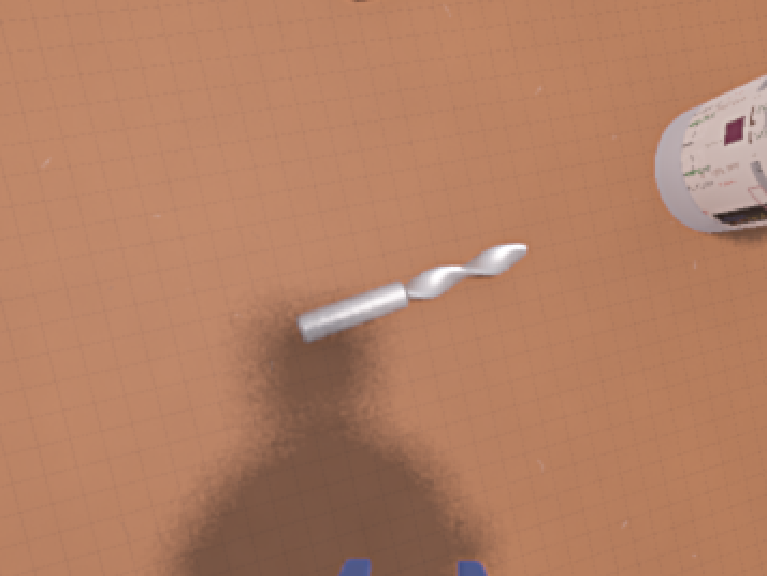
Ignoring left-right and up-down, how far ahead of the fingers along the gripper's pointing direction is the spot at pixel column 211, row 39? (Unit: inches) Digits only. 2.7
Is the arm lined up on the drill bit seen at column 398, row 293, give or take 1 in? Nope
Sideways move to line up with the spot at pixel column 211, row 39, please. (Unit: inches) Digits only. Use signs: + is right. -2.5
If the end effector travels 5 in straight along where it's pointed, does it stop short of the drill bit seen at column 398, row 293? Nope
In the robot's wrist image, does the tool tip move up or down to aim at the spot at pixel column 211, row 39? up
